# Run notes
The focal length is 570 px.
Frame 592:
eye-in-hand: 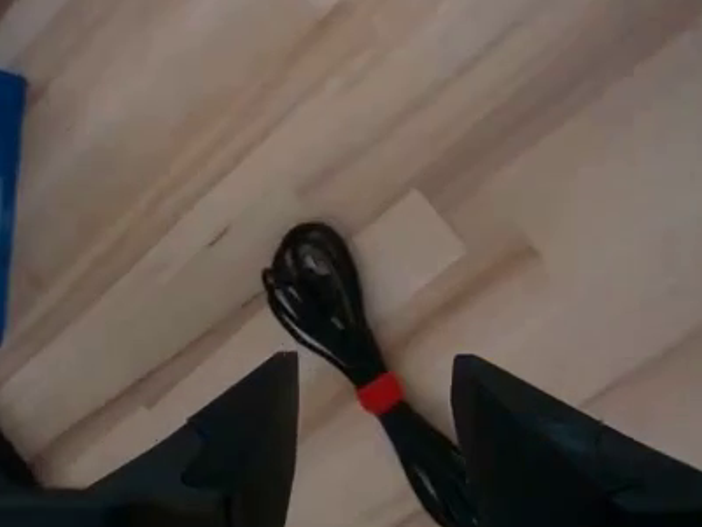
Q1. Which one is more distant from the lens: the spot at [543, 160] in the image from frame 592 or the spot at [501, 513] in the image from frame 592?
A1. spot at [543, 160] in the image from frame 592

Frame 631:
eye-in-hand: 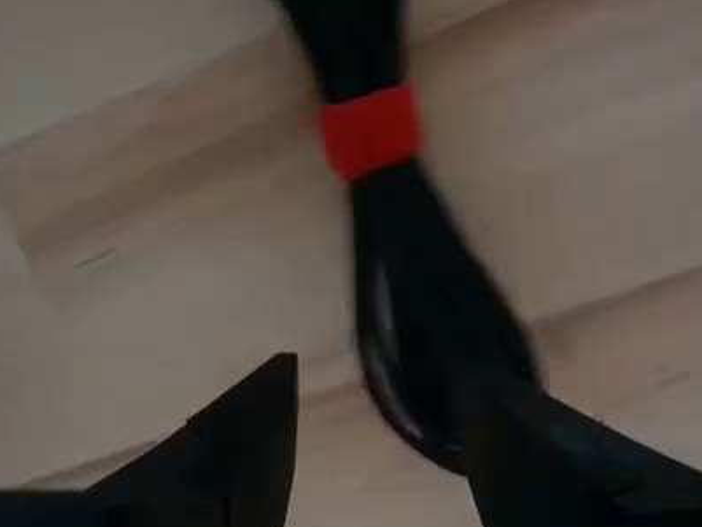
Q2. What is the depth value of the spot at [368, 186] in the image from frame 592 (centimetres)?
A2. 29.5

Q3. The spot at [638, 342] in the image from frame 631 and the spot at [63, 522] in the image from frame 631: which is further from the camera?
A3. spot at [638, 342] in the image from frame 631

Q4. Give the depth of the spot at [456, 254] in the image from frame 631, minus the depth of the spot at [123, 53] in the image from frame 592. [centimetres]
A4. -18.4

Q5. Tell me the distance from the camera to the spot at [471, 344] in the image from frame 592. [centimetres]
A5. 29.1

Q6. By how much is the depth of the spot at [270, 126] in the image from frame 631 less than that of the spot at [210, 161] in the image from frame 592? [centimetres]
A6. 16.9

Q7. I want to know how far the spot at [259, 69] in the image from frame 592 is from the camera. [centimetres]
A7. 30.2

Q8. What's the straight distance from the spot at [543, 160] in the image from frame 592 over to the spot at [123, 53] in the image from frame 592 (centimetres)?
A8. 23.5

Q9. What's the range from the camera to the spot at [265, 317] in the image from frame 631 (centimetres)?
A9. 16.1

